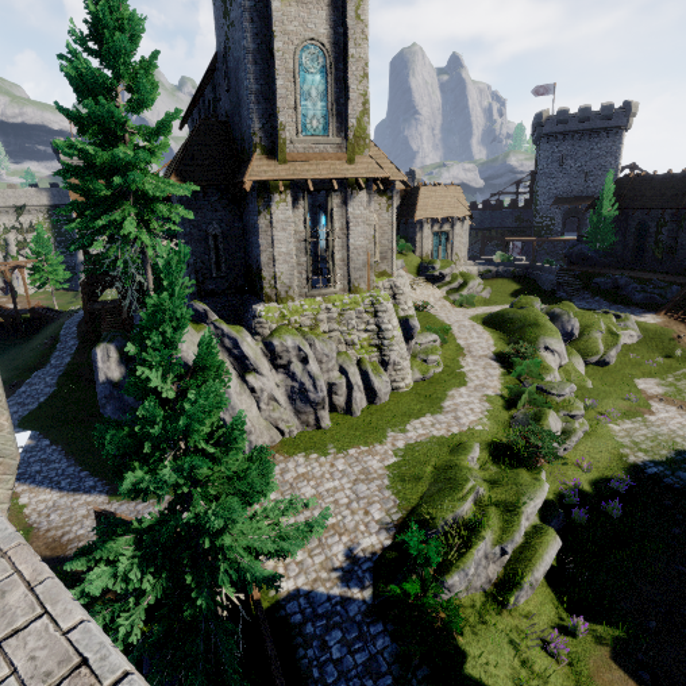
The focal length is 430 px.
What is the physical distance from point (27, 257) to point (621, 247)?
6853 centimetres

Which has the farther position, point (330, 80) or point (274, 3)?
point (330, 80)

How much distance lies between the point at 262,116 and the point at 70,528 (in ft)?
61.8

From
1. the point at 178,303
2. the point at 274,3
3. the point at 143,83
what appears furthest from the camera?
the point at 274,3

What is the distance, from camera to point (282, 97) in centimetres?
1755

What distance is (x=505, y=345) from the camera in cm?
2835

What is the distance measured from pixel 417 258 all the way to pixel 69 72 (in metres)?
34.6

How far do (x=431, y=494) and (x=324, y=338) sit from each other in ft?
27.9

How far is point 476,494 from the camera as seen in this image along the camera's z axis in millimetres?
14767

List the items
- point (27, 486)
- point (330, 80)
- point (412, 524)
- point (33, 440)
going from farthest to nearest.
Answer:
point (33, 440) > point (27, 486) > point (330, 80) > point (412, 524)

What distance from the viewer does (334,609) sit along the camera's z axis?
12.5 m

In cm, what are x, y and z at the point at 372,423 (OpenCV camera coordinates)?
(124, 359, 1997)

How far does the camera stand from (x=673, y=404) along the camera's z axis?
25862mm

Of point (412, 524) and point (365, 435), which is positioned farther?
point (365, 435)

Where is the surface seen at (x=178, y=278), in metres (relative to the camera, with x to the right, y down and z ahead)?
(-3.31, -1.30, 8.40)

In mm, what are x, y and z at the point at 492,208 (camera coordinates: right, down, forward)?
(23190, -21203, 68307)

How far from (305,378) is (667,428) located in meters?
18.7

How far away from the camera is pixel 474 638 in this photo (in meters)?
12.0

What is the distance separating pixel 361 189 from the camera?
20.1 m

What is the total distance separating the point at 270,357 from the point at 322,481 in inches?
228

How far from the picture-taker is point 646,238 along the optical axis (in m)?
45.0

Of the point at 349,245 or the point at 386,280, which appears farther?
the point at 386,280

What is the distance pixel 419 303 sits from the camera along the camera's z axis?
1450 inches
